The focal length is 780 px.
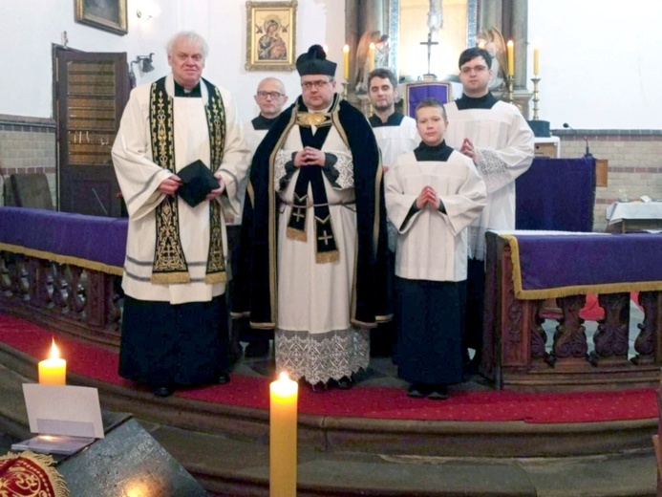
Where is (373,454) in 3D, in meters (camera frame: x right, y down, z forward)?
(0.20, 0.95, 3.59)

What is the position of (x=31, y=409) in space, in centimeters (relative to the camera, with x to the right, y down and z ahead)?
(-87, 47, 225)

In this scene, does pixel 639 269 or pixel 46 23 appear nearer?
pixel 639 269

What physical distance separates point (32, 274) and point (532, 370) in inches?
140

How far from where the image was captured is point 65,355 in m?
4.72

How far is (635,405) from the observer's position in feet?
12.4

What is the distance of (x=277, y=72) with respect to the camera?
11.3 metres

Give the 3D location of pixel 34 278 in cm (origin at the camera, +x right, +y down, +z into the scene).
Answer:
(-212, 21, 557)

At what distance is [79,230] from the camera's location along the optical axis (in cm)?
493

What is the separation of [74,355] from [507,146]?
9.31 ft

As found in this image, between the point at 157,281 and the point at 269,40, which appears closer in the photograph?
the point at 157,281

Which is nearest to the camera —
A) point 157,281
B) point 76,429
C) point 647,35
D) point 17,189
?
point 76,429

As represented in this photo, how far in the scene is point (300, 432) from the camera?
3637mm

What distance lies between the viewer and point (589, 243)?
13.1 feet

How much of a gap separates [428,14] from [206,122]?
22.9 feet

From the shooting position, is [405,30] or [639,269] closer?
[639,269]

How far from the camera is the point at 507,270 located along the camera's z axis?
3959mm

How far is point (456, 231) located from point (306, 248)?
2.47 feet

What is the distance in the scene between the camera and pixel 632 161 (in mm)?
10172

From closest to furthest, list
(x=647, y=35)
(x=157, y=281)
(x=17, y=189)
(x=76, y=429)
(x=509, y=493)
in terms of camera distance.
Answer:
(x=76, y=429) → (x=509, y=493) → (x=157, y=281) → (x=17, y=189) → (x=647, y=35)

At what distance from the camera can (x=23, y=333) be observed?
5.27m

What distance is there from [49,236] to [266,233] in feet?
6.56

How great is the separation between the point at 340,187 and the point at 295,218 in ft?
0.91
